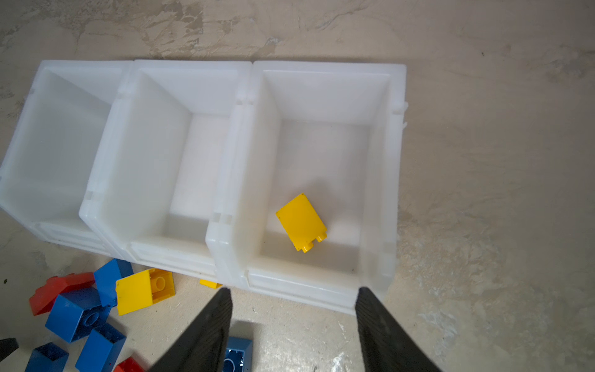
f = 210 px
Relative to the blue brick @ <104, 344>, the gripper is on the right.
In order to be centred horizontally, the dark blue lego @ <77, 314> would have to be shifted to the right.
